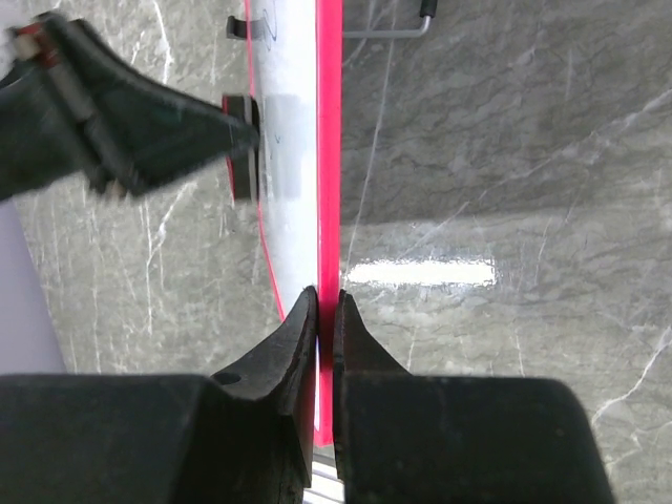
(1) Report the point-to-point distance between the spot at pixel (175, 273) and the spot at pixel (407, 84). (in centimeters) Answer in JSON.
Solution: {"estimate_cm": 35.9}
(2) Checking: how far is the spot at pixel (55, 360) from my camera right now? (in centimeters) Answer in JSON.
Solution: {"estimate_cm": 76.1}
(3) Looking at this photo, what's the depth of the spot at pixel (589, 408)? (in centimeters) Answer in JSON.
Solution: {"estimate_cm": 29.2}
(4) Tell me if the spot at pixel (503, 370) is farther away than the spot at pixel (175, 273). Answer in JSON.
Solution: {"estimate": false}
